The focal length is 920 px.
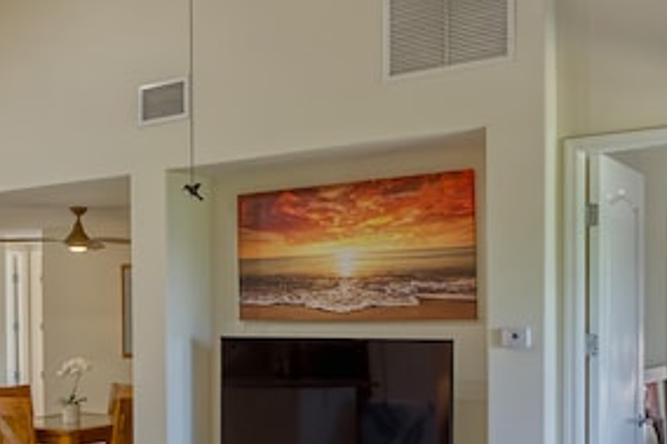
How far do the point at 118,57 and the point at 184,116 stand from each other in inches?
25.8

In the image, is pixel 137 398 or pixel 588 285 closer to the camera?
pixel 588 285

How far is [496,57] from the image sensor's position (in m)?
4.26

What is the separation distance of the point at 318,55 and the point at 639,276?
2005mm

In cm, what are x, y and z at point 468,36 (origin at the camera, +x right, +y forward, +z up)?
(60, 435, 82)

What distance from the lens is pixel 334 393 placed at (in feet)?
15.4

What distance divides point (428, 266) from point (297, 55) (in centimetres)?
126

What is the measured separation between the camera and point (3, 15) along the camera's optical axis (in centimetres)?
607

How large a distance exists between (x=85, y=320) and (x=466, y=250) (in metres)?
4.47

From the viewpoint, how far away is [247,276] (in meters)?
5.33

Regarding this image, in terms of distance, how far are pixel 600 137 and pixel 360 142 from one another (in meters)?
1.10

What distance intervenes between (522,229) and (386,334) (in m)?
1.06

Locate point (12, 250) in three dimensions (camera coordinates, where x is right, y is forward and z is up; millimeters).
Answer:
(-3376, 9497, -292)

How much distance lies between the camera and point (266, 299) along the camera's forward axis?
5.25 m

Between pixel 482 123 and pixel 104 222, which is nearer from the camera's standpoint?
pixel 482 123

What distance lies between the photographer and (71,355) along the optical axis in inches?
315

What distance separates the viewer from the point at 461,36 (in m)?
4.36

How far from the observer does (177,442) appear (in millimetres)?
5155

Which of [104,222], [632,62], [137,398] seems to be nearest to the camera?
[632,62]

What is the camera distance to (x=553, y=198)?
4185 mm

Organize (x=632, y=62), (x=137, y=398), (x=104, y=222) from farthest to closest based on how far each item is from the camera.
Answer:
(x=104, y=222) > (x=137, y=398) > (x=632, y=62)

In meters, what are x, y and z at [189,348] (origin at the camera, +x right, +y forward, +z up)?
(-0.84, 5.28, -0.74)

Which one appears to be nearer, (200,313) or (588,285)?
(588,285)
